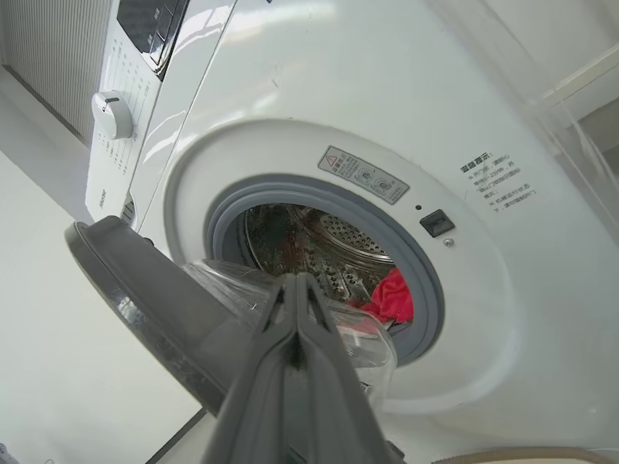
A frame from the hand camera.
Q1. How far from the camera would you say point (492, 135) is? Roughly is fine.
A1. around 0.22 metres

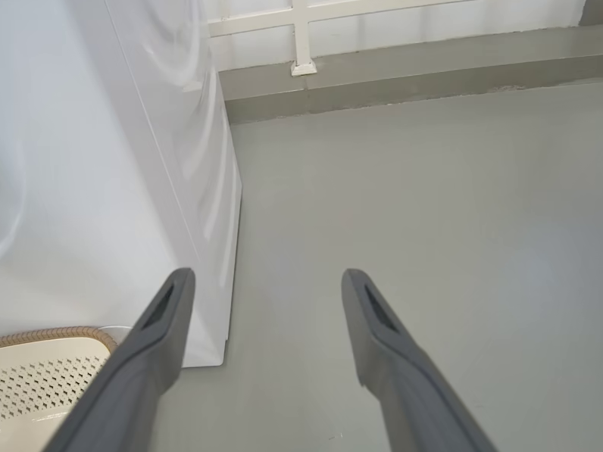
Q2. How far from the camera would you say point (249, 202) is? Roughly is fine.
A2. around 0.81 metres

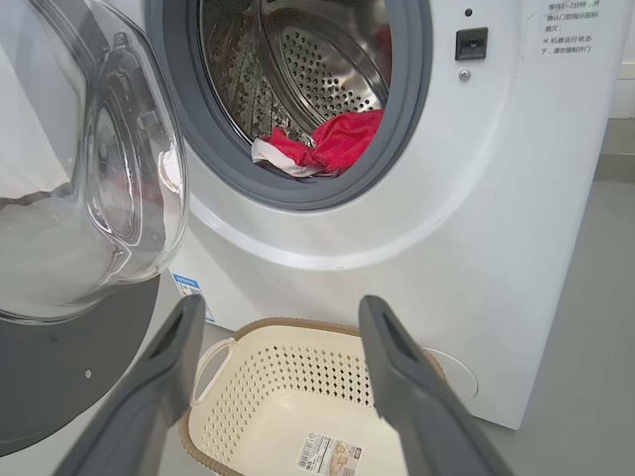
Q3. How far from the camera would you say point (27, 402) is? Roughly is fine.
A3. around 0.25 metres

